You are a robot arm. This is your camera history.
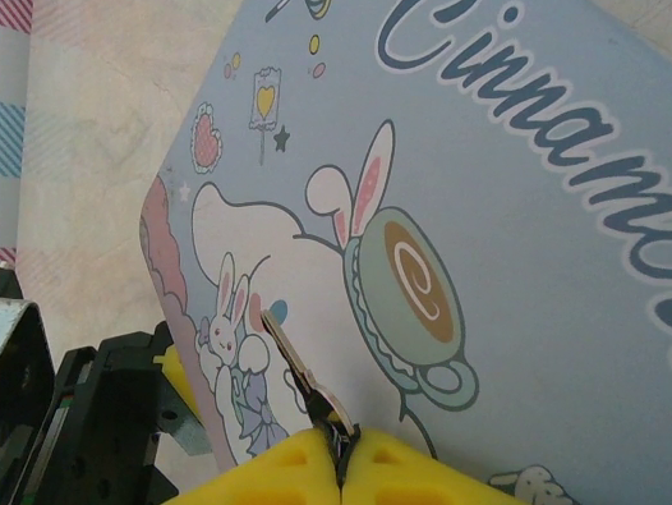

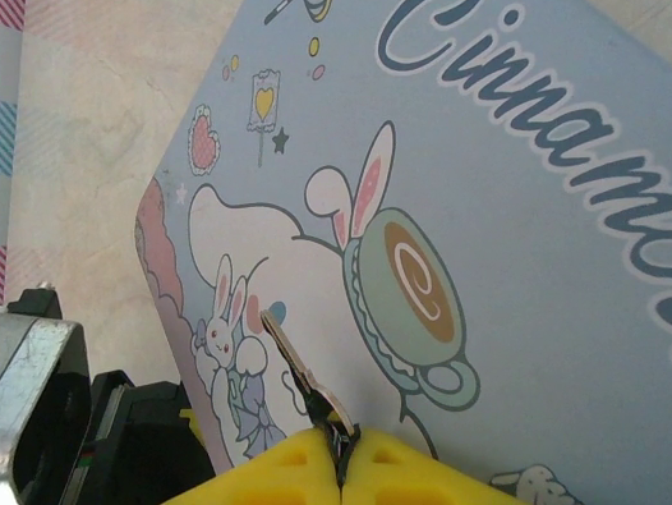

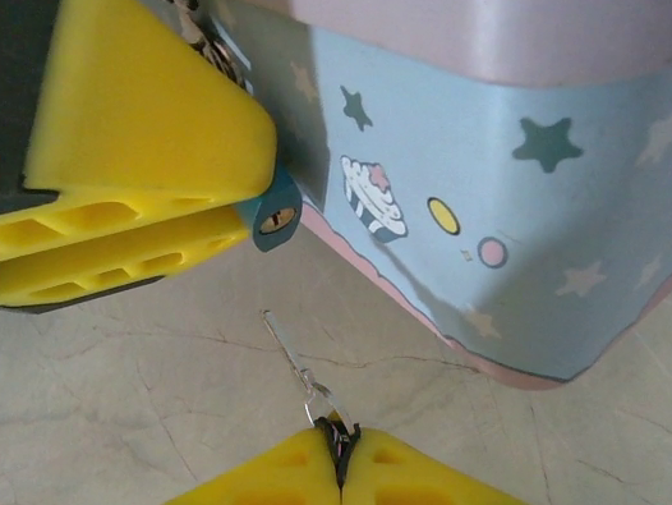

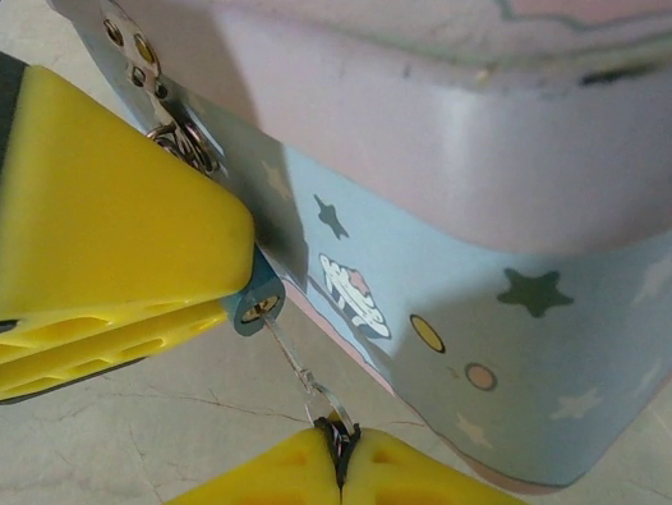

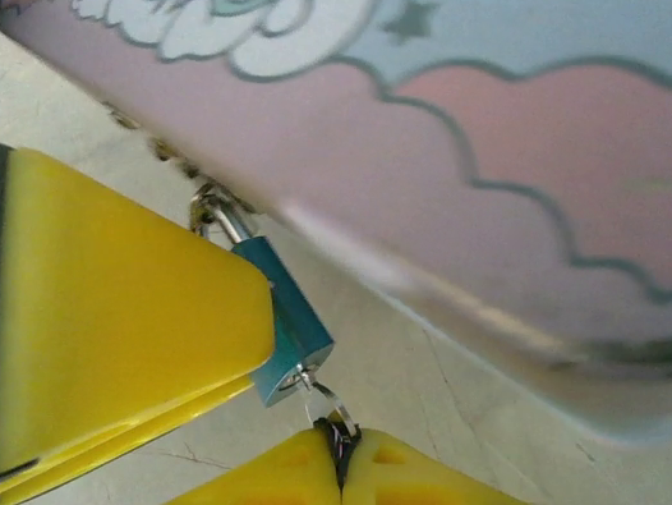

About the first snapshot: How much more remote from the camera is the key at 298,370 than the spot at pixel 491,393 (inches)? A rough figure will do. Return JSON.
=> {"estimate_in": 1}
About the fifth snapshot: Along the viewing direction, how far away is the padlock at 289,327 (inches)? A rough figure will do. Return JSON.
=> {"estimate_in": 3}
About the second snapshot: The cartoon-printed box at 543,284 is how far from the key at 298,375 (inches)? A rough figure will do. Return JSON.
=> {"estimate_in": 2}
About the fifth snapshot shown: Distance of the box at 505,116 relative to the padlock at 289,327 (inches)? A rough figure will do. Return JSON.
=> {"estimate_in": 2}
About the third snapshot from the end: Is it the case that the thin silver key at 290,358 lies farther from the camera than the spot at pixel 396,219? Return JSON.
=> {"estimate": true}
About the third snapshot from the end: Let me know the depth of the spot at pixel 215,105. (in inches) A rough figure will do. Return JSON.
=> {"estimate_in": 3}
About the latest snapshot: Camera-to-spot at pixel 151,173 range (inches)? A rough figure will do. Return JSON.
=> {"estimate_in": 9}
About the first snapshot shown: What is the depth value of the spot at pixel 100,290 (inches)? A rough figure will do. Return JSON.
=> {"estimate_in": 15}
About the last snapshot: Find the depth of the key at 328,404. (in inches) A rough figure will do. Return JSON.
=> {"estimate_in": 4}
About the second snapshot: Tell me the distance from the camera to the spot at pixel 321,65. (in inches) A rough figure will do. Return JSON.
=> {"estimate_in": 4}
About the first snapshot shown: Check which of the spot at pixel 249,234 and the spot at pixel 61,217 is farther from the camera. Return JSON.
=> {"estimate": "spot at pixel 61,217"}
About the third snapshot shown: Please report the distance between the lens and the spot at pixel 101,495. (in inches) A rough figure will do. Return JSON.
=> {"estimate_in": 7}
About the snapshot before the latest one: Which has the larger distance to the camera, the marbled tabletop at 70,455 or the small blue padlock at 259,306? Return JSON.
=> {"estimate": "marbled tabletop"}
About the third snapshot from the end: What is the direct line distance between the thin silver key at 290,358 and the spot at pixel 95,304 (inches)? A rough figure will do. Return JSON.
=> {"estimate_in": 5}
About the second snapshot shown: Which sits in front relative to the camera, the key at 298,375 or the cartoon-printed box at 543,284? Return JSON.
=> {"estimate": "cartoon-printed box"}
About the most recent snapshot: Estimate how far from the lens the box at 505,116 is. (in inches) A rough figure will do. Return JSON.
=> {"estimate_in": 2}
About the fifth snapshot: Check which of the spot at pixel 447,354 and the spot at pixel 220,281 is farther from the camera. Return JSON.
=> {"estimate": "spot at pixel 447,354"}
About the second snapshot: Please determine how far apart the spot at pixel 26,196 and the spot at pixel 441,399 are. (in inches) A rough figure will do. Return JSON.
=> {"estimate_in": 22}
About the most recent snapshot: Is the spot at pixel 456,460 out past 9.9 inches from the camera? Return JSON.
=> {"estimate": false}
